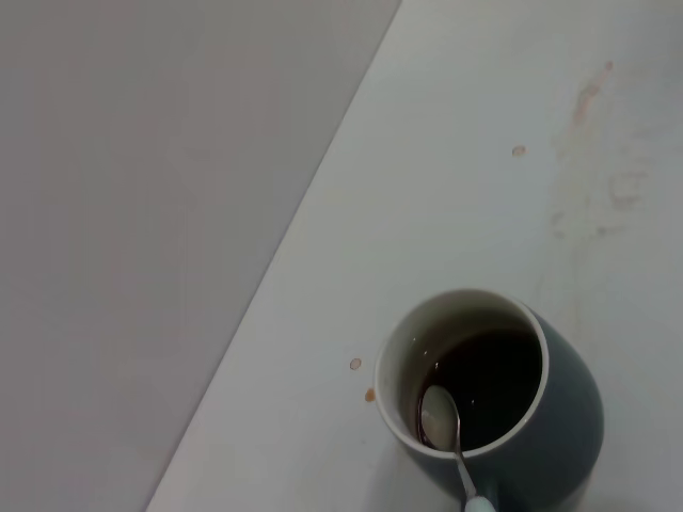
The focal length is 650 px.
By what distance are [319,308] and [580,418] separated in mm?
216

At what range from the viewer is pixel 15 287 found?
1.170 feet

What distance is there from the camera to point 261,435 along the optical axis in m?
0.434

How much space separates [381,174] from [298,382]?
0.567 ft

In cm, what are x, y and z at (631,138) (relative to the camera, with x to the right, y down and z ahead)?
(18.2, -7.4, 40.2)

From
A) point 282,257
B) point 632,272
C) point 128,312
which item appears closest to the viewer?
point 632,272

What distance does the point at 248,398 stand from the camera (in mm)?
457

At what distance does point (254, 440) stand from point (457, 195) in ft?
0.709

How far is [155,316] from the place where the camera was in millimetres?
435

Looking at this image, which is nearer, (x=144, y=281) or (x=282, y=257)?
(x=144, y=281)

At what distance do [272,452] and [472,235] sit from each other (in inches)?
7.57

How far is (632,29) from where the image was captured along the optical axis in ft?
1.469

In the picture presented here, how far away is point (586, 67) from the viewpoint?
0.451 metres

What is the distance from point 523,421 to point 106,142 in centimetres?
28.0

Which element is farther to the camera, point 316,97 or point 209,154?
point 316,97

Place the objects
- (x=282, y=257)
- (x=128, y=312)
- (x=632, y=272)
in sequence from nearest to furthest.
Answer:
(x=632, y=272) < (x=128, y=312) < (x=282, y=257)

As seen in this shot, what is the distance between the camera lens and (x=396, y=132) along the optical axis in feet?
1.701

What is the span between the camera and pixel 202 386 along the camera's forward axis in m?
0.477

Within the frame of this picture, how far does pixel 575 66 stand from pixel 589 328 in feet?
0.662

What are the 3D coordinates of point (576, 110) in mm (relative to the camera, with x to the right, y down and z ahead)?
(161, -99, 435)

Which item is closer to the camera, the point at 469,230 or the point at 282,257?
the point at 469,230

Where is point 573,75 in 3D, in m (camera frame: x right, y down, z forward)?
(0.165, -0.127, 0.453)

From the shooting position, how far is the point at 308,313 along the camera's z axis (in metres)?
0.468
